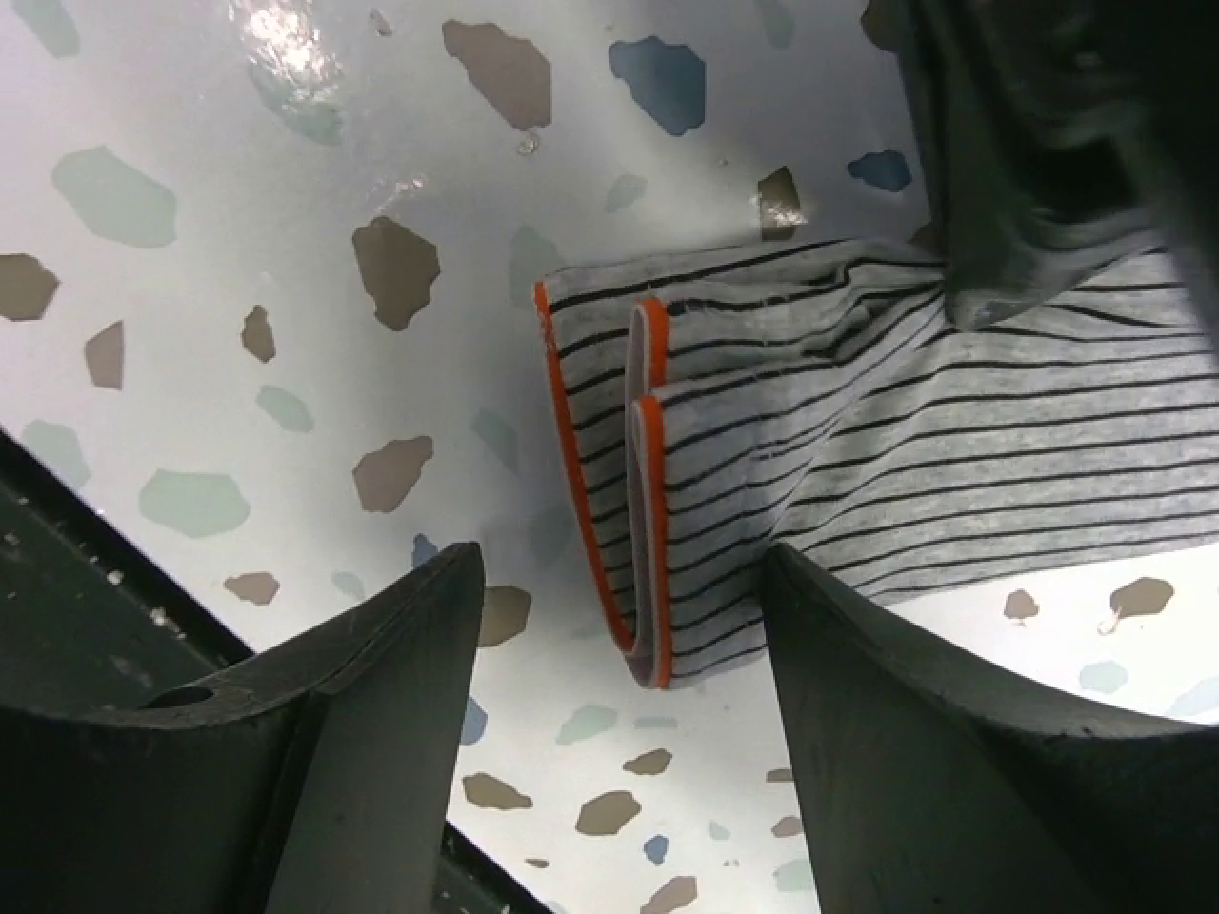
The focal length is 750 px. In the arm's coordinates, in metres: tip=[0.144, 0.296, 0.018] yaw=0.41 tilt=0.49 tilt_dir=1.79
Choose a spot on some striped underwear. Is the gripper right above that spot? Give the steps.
Striped underwear: at (755, 398)
Where the gripper would land: (617, 558)
Gap right in the picture ≈ 0.021 m
Gap up in the picture ≈ 0.038 m
Picture right, in the arm's axes = (cos(yaw), sin(yaw)) = (cos(0.41), sin(0.41)) = (0.917, 0.399)
Picture up, in the arm's axes = (-sin(yaw), cos(yaw)) = (-0.399, 0.917)
Move = gap right × picture right + gap up × picture up = 0.021 × (0.917, 0.399) + 0.038 × (-0.399, 0.917) = (0.004, 0.043) m
New position = tip + move = (0.144, 0.296) + (0.004, 0.043) = (0.148, 0.339) m
Distance to move = √(0.004² + 0.043²) = 0.043 m
Lined up (within 0.02 m)? 0.043 ≥ 0.02, so no
